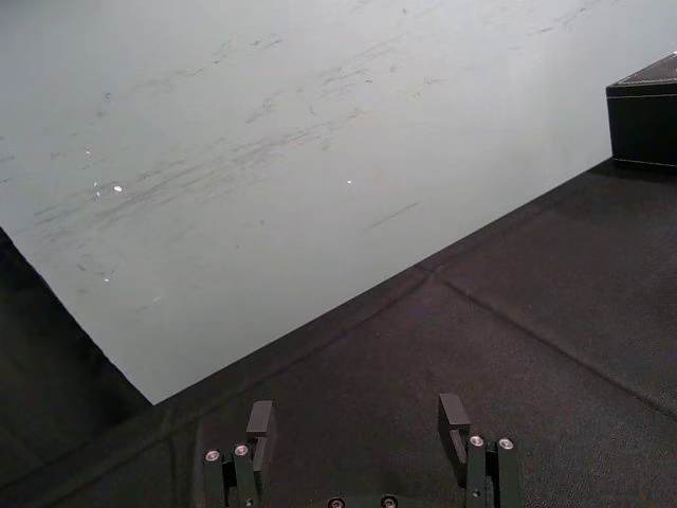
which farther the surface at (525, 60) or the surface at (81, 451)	The surface at (525, 60).
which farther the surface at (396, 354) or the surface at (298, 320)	The surface at (298, 320).
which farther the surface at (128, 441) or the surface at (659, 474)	The surface at (128, 441).
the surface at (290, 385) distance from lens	45.9 centimetres.
